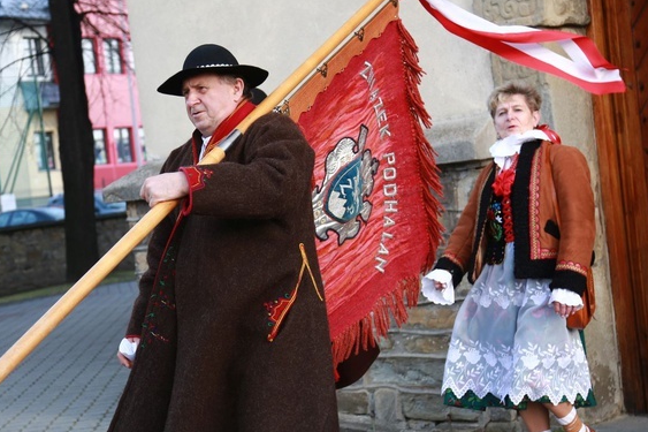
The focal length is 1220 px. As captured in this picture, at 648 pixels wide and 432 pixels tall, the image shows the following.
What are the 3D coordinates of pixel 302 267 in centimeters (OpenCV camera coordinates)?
(-7, 17, 407)

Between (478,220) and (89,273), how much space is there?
2.11m

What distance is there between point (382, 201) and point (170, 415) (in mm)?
1869

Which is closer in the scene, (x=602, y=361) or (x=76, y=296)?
(x=76, y=296)

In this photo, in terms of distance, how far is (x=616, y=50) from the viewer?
21.2 feet

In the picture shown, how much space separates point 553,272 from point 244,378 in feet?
5.19

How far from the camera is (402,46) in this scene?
555 cm

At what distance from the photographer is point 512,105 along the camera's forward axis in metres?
5.11

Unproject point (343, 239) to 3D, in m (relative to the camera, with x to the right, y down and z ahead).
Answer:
(0.08, 0.10, 5.31)

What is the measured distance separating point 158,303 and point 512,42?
197 cm

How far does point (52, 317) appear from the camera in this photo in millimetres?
3515

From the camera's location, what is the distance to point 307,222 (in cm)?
414

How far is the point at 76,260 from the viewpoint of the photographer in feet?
70.5

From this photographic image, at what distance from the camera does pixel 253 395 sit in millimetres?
3943

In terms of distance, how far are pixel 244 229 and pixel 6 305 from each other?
54.9 feet

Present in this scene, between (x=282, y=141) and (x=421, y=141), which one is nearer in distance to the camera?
(x=282, y=141)

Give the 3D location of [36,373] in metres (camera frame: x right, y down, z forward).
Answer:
(-2.62, 1.44, 11.07)

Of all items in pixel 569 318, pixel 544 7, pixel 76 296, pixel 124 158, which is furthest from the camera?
pixel 124 158

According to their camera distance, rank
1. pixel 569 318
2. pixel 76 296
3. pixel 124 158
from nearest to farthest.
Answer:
1. pixel 76 296
2. pixel 569 318
3. pixel 124 158

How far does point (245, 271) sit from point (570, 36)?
1970mm

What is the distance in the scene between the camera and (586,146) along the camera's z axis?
631cm

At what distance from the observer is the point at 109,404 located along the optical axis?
29.3 ft

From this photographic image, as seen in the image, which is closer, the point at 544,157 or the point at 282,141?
the point at 282,141
